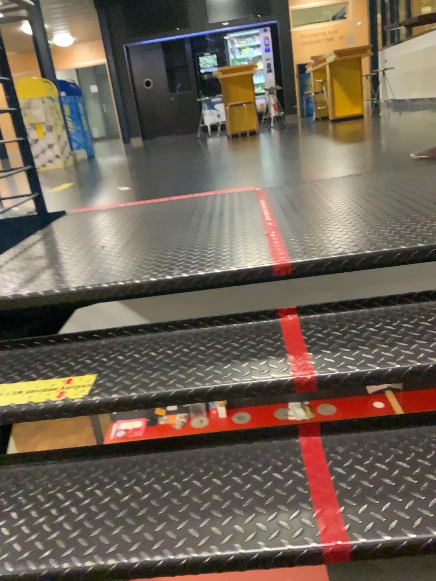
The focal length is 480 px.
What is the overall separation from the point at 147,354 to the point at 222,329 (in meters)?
0.22

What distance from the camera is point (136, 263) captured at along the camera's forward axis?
4.81 ft

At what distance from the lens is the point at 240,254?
1431 mm

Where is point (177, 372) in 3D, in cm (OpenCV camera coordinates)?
(-10, 21, 117)

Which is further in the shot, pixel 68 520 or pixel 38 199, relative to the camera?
pixel 38 199

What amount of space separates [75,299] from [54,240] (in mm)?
600

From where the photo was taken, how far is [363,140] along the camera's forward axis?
3.59m

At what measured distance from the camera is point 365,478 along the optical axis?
0.99 m

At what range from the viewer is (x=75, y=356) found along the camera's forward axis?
4.29 ft

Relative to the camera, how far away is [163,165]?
12.0ft

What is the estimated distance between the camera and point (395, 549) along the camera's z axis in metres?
0.85

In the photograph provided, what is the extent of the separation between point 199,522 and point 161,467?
0.19m

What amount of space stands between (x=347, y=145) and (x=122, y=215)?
6.75 feet

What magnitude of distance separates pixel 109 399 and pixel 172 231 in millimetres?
822

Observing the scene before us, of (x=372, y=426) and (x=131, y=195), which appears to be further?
(x=131, y=195)

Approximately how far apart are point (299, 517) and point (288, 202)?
1316 millimetres

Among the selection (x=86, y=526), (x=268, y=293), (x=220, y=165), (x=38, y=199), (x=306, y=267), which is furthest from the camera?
(x=220, y=165)

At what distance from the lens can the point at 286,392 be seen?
3.61ft

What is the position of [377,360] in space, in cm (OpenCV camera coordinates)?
(36, 17, 110)

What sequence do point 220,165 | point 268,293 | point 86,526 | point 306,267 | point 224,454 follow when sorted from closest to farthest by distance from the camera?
point 86,526 → point 224,454 → point 306,267 → point 268,293 → point 220,165

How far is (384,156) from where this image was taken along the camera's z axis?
290cm

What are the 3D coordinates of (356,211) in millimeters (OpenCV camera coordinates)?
(494, -259, 1711)

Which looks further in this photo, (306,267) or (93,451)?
(306,267)
